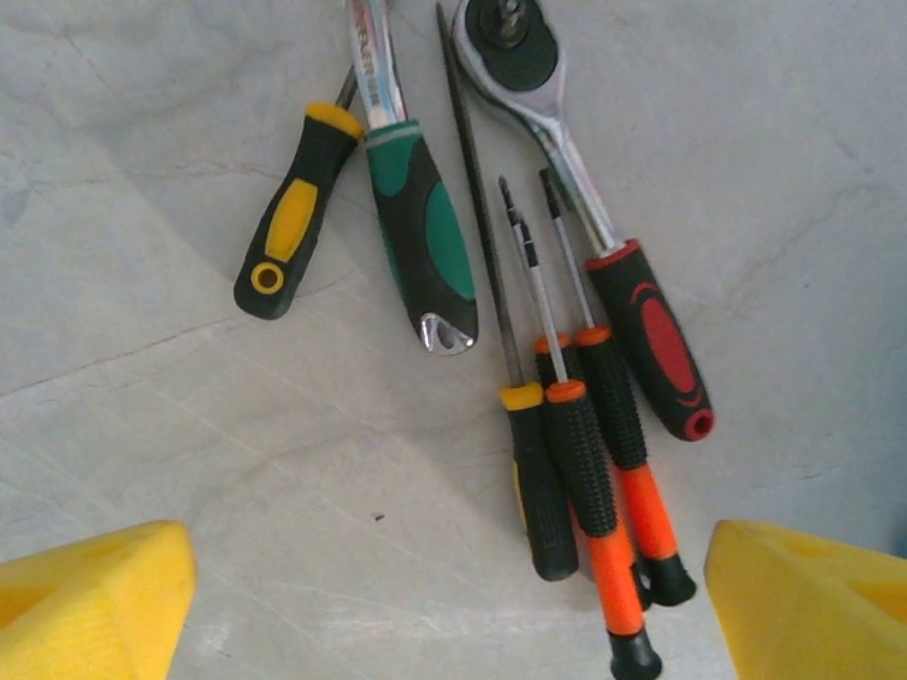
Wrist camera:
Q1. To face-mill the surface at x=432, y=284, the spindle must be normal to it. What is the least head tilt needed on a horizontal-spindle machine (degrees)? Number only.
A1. 71

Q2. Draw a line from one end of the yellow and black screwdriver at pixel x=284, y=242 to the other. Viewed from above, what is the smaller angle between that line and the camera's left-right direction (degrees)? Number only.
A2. 67

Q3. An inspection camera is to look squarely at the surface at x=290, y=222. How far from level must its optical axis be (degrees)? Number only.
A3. 84

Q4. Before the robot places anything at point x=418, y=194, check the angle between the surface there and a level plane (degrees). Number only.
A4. 3

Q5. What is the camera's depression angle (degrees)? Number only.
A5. 79

